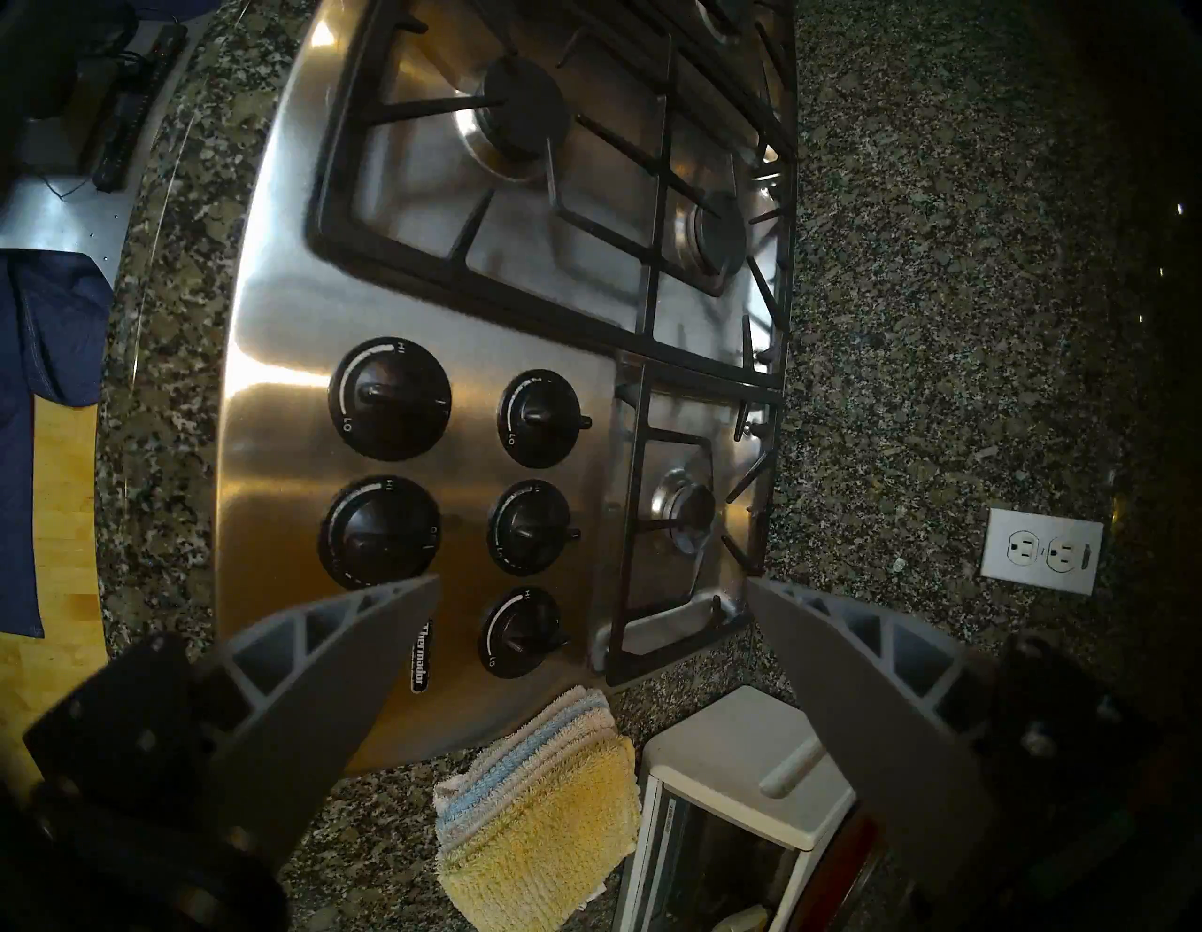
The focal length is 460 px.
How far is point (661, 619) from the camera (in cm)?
42.2
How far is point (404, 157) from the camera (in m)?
0.24
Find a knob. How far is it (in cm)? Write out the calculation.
Position in the image: (530, 531)
Edge pixels: (494, 561), (562, 493)
Apparent size = sqrt((562 - 494)**2 + (561 - 493)**2) = 96 px
True size ~ 6.7 cm
Depth = focal length * true size / apparent size = 460 * 6.7 / 96 = 32.1 cm
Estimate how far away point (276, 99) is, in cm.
19.2
